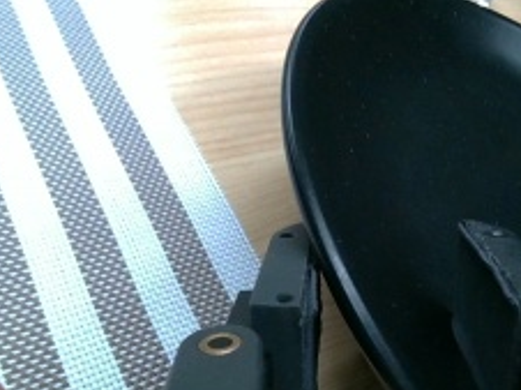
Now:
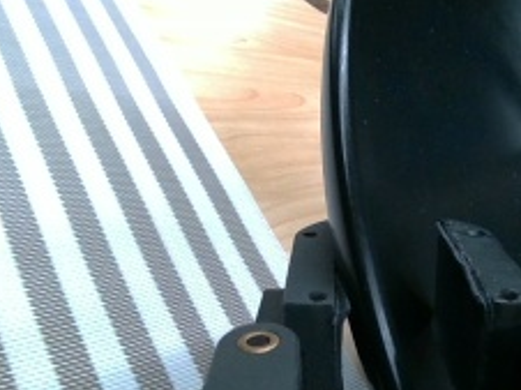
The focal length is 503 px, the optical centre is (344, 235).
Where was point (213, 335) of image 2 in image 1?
out of view
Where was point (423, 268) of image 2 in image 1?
moved
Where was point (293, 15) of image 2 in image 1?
out of view
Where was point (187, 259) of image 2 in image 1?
out of view
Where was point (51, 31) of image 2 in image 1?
out of view
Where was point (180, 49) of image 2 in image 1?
out of view
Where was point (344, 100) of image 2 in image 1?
moved
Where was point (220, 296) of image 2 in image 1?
[29, 126]
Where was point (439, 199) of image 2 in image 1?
moved
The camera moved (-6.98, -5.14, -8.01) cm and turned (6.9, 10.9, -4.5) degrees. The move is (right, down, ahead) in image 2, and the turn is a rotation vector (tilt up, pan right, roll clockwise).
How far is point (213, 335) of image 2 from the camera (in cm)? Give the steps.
Same point in image 1: out of view, so can't triangulate
Depth ≈ 20.3 cm
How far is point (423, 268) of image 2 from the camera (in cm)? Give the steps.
Same point in image 1: it moved, so can't triangulate
Depth ≈ 12.9 cm
